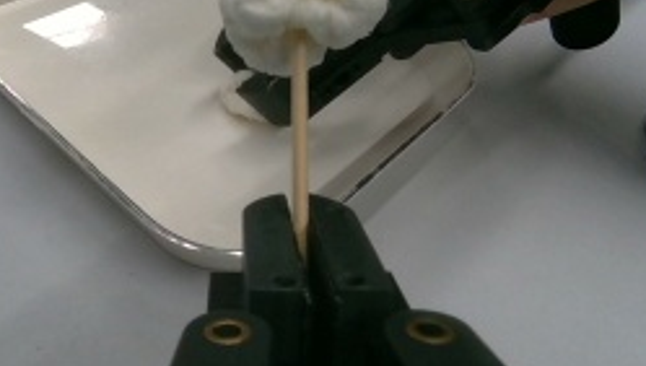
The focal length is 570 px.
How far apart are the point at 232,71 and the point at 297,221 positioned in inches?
4.44

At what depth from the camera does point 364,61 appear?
0.565 feet

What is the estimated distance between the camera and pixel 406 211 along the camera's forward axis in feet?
0.62

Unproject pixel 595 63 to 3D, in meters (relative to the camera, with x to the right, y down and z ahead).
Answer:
(0.124, -0.055, 0.287)

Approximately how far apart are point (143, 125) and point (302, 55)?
0.09 meters

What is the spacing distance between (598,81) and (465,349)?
0.24 metres

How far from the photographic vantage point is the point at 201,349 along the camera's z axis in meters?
0.06

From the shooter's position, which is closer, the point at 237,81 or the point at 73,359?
the point at 73,359

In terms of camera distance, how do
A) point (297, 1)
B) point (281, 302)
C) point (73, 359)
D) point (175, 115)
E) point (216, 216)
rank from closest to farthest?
point (281, 302) → point (297, 1) → point (73, 359) → point (216, 216) → point (175, 115)

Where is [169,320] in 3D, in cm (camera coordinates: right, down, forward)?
(-3.9, 3.5, 13.9)

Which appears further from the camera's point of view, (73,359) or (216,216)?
(216,216)

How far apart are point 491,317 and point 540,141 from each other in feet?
0.30

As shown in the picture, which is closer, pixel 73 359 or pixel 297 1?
pixel 297 1

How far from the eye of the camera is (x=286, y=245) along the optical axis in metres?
0.09

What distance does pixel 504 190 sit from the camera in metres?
0.21

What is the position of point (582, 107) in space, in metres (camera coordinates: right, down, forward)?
(0.107, -0.031, 0.258)

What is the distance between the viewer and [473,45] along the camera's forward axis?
16.2 centimetres

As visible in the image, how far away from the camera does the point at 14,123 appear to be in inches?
6.43

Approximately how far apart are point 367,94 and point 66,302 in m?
0.13

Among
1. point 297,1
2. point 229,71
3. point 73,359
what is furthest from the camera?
point 229,71

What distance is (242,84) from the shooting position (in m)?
0.19

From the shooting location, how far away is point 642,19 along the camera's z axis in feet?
1.08
